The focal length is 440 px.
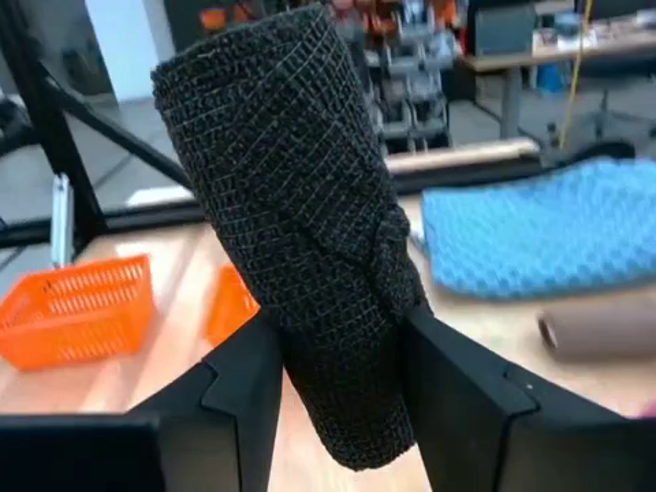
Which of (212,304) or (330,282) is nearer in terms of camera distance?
(330,282)

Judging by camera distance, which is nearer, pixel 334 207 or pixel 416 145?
pixel 334 207

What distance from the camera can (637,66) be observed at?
2.695 m

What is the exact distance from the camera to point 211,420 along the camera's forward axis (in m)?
0.052

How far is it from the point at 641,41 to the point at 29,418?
2.498m

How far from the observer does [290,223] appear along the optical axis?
0.280 ft

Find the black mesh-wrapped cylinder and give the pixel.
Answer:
(306, 220)

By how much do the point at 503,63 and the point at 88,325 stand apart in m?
2.043

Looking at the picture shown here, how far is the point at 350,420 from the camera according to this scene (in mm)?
102

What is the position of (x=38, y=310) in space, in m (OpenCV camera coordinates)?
(-0.320, 0.072, 0.464)

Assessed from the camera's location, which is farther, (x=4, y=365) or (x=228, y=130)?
(x=4, y=365)

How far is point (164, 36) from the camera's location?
466.6 cm

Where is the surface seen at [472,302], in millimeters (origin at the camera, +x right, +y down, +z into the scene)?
(136, 54, 434)

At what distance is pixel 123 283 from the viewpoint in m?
0.480

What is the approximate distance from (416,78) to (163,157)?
1734 millimetres

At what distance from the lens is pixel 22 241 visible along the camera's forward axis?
2.184 feet

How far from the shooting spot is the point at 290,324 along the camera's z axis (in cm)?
9.2

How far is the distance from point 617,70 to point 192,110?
3.265 m
